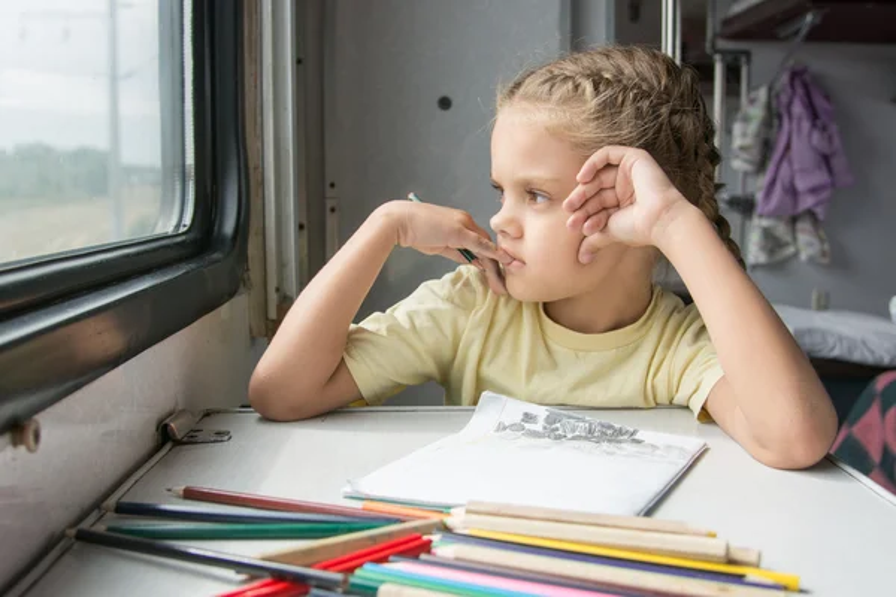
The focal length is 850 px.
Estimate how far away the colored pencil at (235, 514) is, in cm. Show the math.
Edge pixels: (113, 503), (393, 522)
True size across the line of sight: about 18.8 cm
Size in the image = sqrt((393 - 113)^2 + (522 - 503)^2) = 281 px
Distance from the camera = focal length * true size / size in the image = 850 * 18.8 / 281 = 56.9 cm
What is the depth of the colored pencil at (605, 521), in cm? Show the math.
Edge pixels: (463, 507), (715, 531)
True size across the line of sight: about 15.7 cm
Size in the image = sqrt((715 - 463)^2 + (531 - 507)^2) = 253 px
Distance from the camera = focal length * true size / size in the image = 850 * 15.7 / 253 = 52.7 cm
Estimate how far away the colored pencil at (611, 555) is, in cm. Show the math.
Edge pixels: (466, 530), (800, 584)
True size across the line of sight: about 19.4 cm
Size in the image = sqrt((800 - 466)^2 + (584 - 530)^2) = 338 px
Distance from the camera = focal length * true size / size in the image = 850 * 19.4 / 338 = 48.8 cm
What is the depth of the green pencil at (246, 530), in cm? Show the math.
Edge pixels: (106, 526), (379, 526)
True size across the line of sight: about 17.4 cm
Size in the image = 379 - 106 = 273 px
Distance from the camera = focal length * true size / size in the image = 850 * 17.4 / 273 = 54.2 cm
